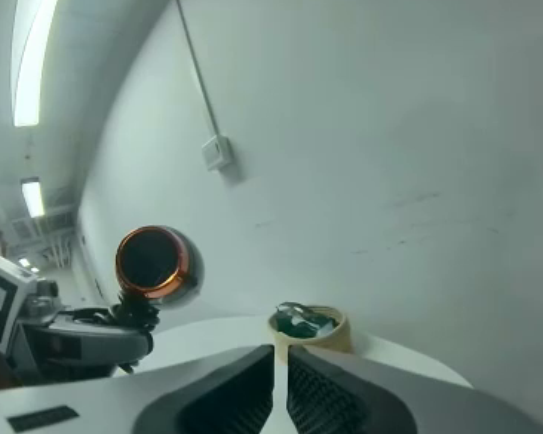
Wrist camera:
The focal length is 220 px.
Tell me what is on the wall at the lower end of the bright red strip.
The strip is white, not red; a small box is there.
What's farther from the viewpoint: the spot at (126, 245) or the spot at (125, 128)?
The spot at (125, 128)
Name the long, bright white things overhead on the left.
Ceiling lights
quick q: the spot at (193, 148) under 60 inches from the cam?
Yes
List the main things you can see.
There is a robot arm holding a round copper-rimmed object, a beige container with green and silvery material in it, a white table, a wall box, ceiling lights and black gripper fingers.
Order the spot at (453, 202) and the spot at (315, 264) by distance to the camera: which is closest?
The spot at (453, 202)
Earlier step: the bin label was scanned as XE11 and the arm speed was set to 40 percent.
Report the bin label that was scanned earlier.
The bin label was scanned as XE11.
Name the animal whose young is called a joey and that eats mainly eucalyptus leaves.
The koala
Does the spot at (321, 294) lie farther from the camera than the point seen at (153, 261)?
Yes
